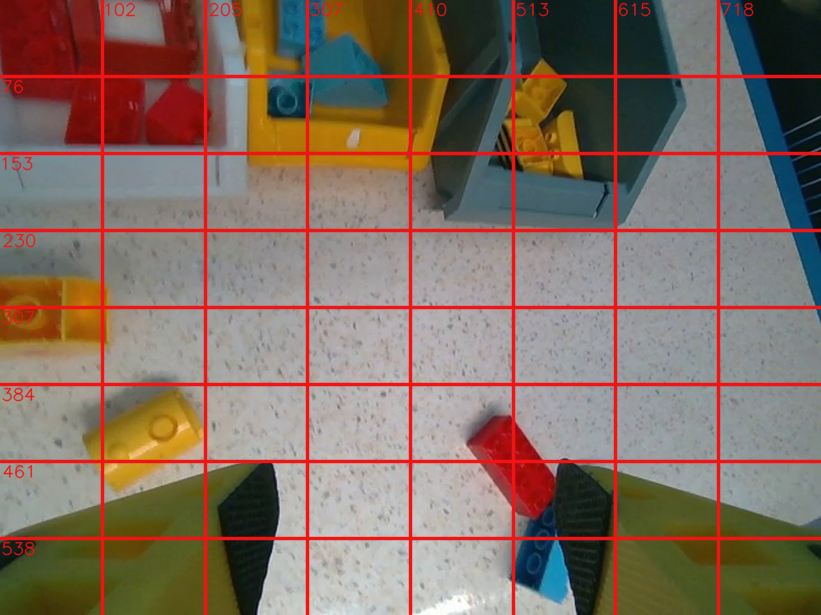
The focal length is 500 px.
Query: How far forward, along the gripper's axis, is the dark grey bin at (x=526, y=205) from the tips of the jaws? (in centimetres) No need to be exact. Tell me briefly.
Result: Something like 28 cm.
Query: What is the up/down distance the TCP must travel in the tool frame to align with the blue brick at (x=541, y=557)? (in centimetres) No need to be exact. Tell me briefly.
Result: Approximately 22 cm down.
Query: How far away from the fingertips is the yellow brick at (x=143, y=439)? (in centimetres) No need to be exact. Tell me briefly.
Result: approx 20 cm
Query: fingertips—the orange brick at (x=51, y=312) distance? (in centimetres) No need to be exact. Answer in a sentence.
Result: The gap is 22 cm.
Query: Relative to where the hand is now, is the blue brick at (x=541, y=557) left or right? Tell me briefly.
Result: Hmm, right.
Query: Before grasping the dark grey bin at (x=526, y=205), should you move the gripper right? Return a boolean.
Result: True
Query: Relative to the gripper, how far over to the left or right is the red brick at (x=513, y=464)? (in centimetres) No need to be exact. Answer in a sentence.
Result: I'd say 6 cm right.
